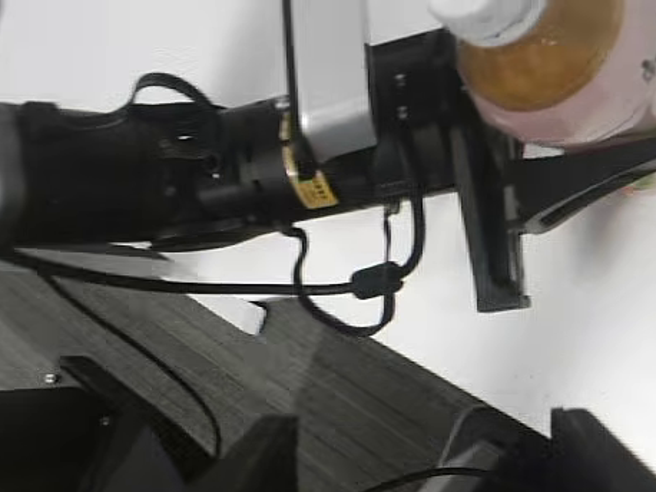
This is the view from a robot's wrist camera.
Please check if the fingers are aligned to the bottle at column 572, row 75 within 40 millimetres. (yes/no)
no
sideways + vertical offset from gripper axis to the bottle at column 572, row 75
right 45 millimetres, up 53 millimetres
